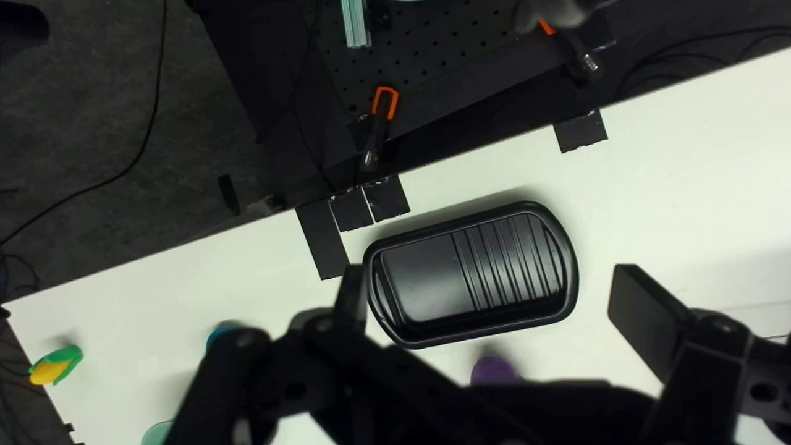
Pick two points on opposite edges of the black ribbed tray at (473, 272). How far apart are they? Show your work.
True size ≈ 15.2 cm
Edges: (459, 218), (482, 336)
Size in the image = sqrt((482 - 459)^2 + (336 - 218)^2) = 120 px
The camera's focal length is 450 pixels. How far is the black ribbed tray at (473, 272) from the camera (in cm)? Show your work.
Depth = focal length * true size / size in the image = 450 * 15.2 / 120 = 57.0 cm
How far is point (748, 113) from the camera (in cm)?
45.9
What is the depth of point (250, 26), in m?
0.553
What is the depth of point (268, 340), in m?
0.112
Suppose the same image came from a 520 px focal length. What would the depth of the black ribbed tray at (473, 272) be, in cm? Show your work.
Depth = focal length * true size / size in the image = 520 * 15.2 / 120 = 65.9 cm
